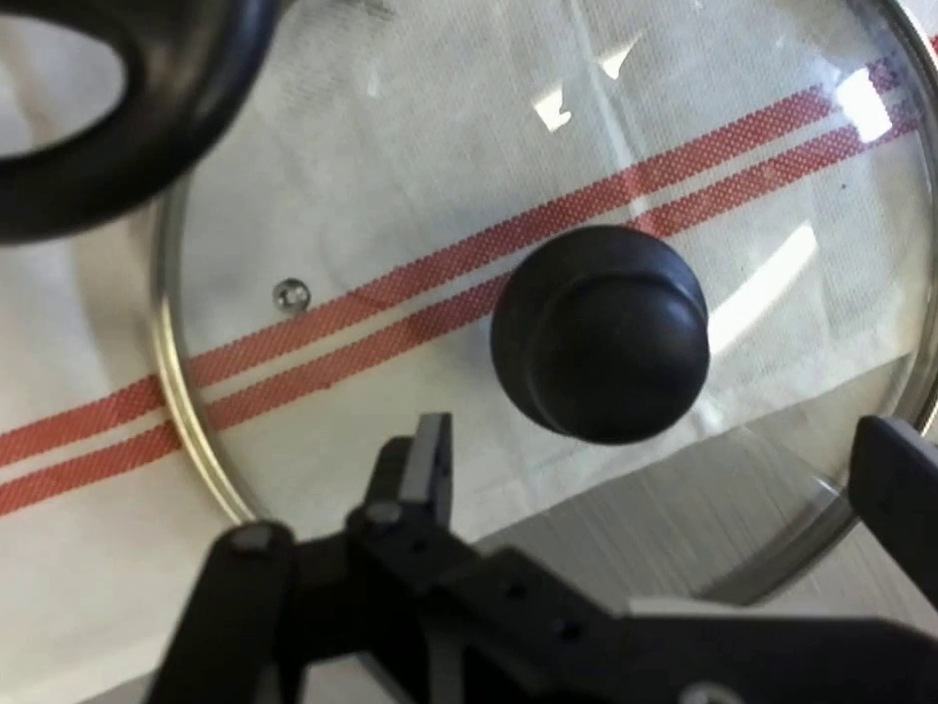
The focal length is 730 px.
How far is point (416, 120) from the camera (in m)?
0.206
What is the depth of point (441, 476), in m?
0.134
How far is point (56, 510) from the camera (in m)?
0.226
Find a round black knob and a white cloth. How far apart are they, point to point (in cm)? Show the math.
Round black knob: pixel (601, 315), depth ≈ 17.1 cm
White cloth: pixel (402, 142), depth ≈ 20.7 cm
Difference across the image ≈ 7.3 cm
Depth difference = 20.7 − 17.1 = 3.6 cm
Total distance = √(difference across the image² + depth difference²) = √(7.3² + 3.6²) = 8.1 cm
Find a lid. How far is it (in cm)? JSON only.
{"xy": [459, 127], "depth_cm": 20.8}
